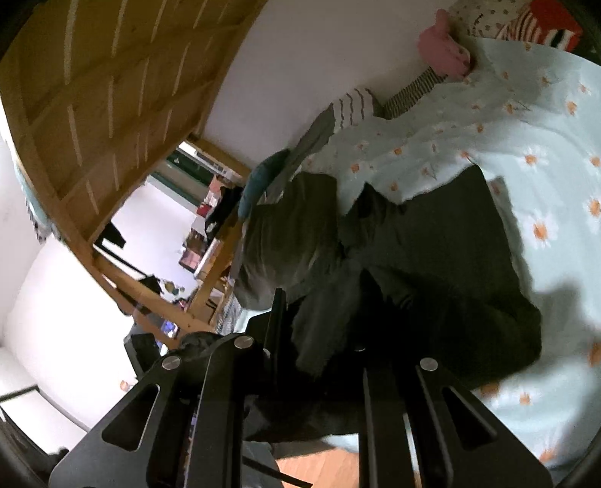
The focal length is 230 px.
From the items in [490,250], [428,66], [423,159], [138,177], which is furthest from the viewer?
[138,177]

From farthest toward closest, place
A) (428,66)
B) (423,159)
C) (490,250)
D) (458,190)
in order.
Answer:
(428,66) > (423,159) > (458,190) > (490,250)

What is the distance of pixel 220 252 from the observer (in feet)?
4.396

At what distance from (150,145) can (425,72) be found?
1.441 metres

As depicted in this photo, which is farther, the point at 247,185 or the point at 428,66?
the point at 247,185

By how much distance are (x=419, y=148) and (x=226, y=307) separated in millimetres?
1099

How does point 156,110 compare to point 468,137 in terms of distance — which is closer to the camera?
point 468,137

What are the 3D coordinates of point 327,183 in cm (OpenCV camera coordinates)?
(7.7, -17.3, 65.1)

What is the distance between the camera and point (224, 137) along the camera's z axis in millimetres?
1521

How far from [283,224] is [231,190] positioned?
113.2 cm

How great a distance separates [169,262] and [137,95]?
2055mm

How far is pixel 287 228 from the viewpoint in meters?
0.713

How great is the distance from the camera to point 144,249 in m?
2.221

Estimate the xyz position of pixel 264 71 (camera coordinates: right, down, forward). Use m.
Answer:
(-0.203, -0.967, 1.041)

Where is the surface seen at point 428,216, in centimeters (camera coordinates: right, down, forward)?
(21.0, -4.7, 34.5)

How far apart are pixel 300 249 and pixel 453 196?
1.396 ft

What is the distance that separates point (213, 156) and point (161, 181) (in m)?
1.277

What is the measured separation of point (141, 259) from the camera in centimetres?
218.0

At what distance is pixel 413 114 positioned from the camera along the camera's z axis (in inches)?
25.65

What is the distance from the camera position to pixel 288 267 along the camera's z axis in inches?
26.22

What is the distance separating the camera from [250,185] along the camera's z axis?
127.0cm

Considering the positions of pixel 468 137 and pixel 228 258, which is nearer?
pixel 468 137

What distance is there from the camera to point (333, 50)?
844 millimetres
